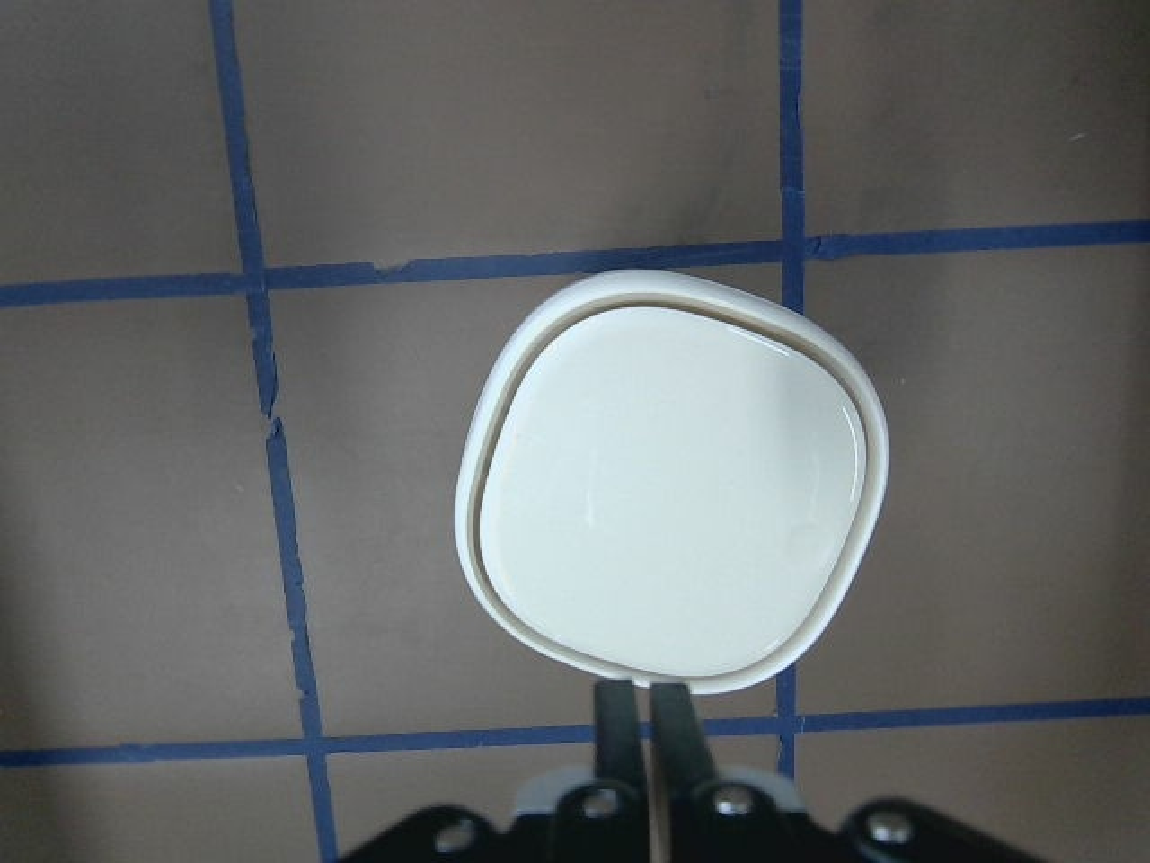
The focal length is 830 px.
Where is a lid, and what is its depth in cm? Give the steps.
Pixel: (672, 475)
Edges: (475, 418), (864, 548)
Apparent span = sqrt((864 - 475)^2 + (548 - 418)^2) = 410 px
Real span ≈ 12.9 cm
Depth = focal length * real span / apparent span = 830 * 12.9 / 410 = 26.1 cm
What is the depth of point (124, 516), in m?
0.404
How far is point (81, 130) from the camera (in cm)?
36.0
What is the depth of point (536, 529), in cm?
25.9
